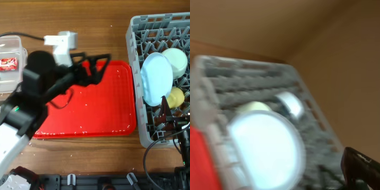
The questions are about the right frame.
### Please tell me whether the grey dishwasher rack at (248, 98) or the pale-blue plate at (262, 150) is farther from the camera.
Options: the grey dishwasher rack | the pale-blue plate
the grey dishwasher rack

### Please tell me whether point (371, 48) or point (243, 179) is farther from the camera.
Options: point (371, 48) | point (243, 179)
point (371, 48)

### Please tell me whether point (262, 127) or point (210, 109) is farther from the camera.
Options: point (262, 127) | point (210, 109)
point (262, 127)

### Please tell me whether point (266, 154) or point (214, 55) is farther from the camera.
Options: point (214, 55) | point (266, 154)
point (214, 55)

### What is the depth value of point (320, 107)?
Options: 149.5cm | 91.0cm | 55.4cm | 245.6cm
91.0cm

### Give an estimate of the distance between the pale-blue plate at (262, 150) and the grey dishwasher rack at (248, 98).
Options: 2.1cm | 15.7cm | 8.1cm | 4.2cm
15.7cm

